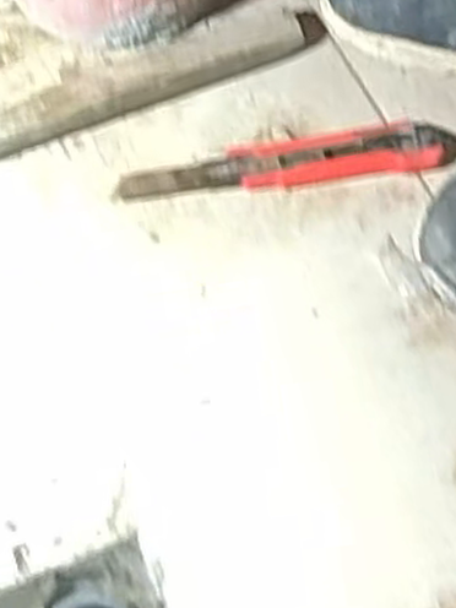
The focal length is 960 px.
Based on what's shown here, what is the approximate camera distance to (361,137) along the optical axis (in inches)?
23.57

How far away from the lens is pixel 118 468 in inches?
21.32

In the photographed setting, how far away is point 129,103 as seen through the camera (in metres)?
0.608

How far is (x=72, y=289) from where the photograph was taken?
579mm

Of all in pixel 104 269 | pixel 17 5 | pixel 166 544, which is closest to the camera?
pixel 166 544

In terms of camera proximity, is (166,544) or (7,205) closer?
(166,544)

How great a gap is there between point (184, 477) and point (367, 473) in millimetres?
98

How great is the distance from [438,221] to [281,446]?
154 millimetres

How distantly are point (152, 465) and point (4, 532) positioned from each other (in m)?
0.085

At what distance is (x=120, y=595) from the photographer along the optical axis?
53.7 centimetres

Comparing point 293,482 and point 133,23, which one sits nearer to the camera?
point 293,482

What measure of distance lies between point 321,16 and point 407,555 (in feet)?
1.102

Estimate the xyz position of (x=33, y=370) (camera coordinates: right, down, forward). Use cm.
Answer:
(-11.2, 3.8, 56.0)

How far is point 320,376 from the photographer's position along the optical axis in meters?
0.562

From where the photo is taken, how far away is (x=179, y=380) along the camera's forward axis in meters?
0.559

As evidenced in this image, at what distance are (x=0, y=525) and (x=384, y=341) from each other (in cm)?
23.3

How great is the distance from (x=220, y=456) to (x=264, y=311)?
8.6cm

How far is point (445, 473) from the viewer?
1.788ft

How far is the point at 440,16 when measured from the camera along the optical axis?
0.591 m

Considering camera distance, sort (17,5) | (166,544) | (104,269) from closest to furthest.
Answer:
(166,544)
(104,269)
(17,5)

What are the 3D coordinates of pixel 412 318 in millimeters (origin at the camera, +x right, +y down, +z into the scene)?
(105, 6, 566)

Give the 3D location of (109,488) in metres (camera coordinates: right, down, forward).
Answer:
(-0.064, 0.097, 0.538)
